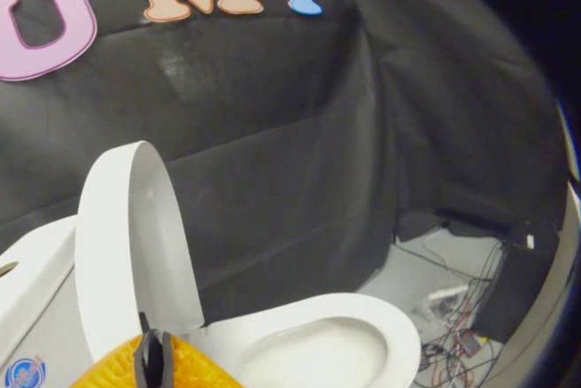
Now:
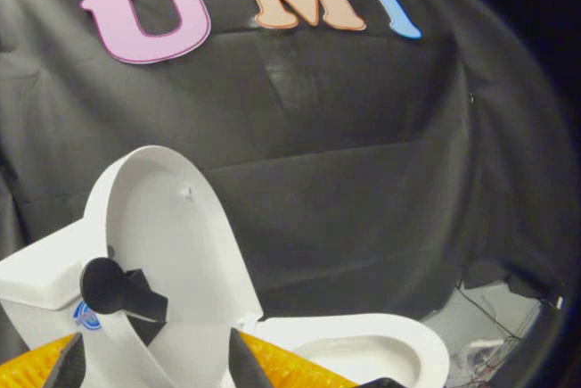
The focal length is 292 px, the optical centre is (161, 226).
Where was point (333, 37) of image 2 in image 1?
[229, 23]
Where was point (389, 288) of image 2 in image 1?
[324, 261]
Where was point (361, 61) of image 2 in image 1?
[259, 44]
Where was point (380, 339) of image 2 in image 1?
[331, 319]
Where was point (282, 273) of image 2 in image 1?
[210, 271]
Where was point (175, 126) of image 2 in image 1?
[67, 141]
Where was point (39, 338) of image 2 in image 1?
out of view
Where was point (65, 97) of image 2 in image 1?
out of view
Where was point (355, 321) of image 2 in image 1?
[305, 308]
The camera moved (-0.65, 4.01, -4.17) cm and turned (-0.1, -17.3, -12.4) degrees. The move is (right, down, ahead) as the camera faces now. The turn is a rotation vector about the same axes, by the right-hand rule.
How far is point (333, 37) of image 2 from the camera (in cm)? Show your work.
Match in image 1: (229, 23)
Lens distortion: too large to triangulate
Depth ≈ 47.1 cm
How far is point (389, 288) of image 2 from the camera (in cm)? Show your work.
Match in image 1: (324, 261)
Lens distortion: too large to triangulate
Depth ≈ 68.1 cm
